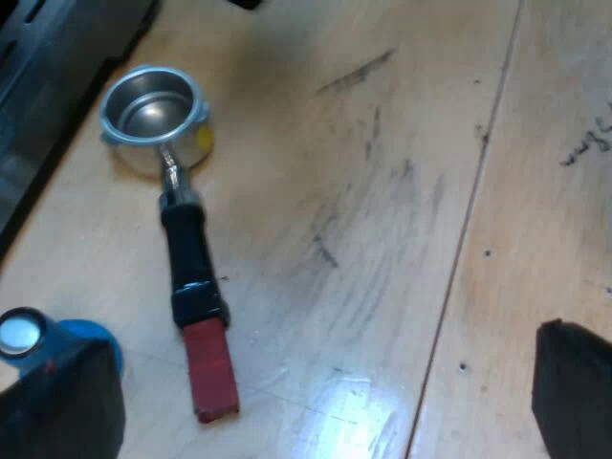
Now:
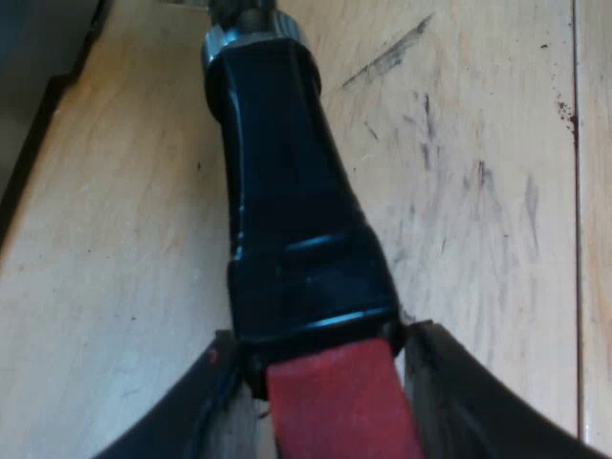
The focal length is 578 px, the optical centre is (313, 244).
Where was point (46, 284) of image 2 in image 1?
[80, 201]
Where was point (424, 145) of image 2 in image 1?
[368, 143]
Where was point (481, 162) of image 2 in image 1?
[407, 160]
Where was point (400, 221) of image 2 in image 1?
[338, 193]
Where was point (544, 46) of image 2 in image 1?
[477, 81]
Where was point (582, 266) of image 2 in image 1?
[464, 242]
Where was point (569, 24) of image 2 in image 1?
[500, 67]
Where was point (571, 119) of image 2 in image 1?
[483, 138]
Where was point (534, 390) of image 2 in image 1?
[407, 319]
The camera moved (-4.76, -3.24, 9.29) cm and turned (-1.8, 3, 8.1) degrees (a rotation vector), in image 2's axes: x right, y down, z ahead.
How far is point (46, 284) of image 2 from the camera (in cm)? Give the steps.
Match in image 1: (80, 201)
Lens distortion: small
Without the rotation = (80, 201) rotated by (1.8, -3, -8.1) degrees = (38, 218)
Disparity in y = 218 - 284 = -66 px
Pixels from centre = 218 - 244 = -26 px
Depth = (focal length × move down - pixels from centre × move ahead) / disparity = (578 × (-3.24) - (-26) × 9.29) / (-66) = (-1872.72 - (-241.54)) / (-66) = -1631.18 / (-66) = 24.7 cm
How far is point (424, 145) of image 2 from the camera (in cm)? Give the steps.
Match in image 1: (368, 143)
Lens distortion: small
Without the rotation = (368, 143) rotated by (1.8, -3, -8.1) degrees = (322, 120)
Disparity in x = 322 - 424 = -102 px
Pixels from centre = 322 - 313 = 9 px
Depth = (focal length × move right - pixels from centre × move ahead) / disparity = (578 × (-4.76) - 9 × 9.29) / (-102) = (-2751.28 - 83.61) / (-102) = -2834.89 / (-102) = 27.8 cm
